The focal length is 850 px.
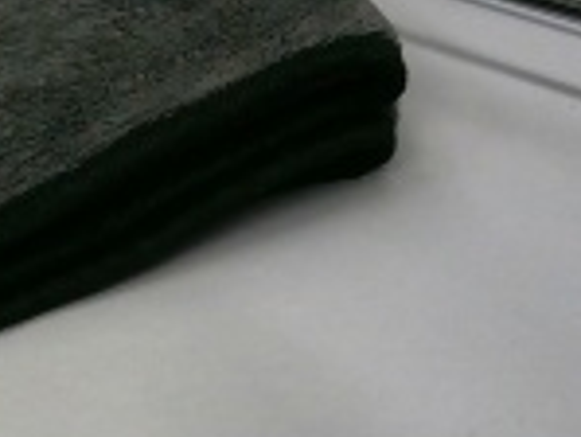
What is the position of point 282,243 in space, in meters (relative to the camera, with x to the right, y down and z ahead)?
(-0.002, 0.005, 0.183)

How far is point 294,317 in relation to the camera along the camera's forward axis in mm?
169

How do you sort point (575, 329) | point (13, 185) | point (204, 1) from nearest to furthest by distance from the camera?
point (575, 329) → point (13, 185) → point (204, 1)

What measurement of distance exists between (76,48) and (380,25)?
0.08 m

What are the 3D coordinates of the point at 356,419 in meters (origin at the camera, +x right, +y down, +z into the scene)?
(0.011, 0.036, 0.152)

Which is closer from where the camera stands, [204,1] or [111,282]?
[111,282]

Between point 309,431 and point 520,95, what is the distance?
97 mm

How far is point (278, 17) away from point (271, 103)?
0.03 metres

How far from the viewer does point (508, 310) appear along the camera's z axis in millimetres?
163

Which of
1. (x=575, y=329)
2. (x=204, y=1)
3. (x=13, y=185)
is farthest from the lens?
(x=204, y=1)

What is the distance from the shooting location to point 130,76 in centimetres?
19.5

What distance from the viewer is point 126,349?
17.1cm

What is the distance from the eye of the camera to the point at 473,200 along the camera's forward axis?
7.22 inches

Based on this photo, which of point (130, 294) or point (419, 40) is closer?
point (130, 294)

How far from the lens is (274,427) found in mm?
154

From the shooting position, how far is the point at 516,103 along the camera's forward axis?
201 mm

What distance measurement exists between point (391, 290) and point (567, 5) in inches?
3.81

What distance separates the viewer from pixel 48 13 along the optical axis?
0.22 m

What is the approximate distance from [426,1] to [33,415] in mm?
149

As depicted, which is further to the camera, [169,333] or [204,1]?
[204,1]

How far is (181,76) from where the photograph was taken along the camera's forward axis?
188 mm

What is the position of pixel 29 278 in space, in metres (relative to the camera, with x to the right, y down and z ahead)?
(-0.056, 0.013, 0.178)

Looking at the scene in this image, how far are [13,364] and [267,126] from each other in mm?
73
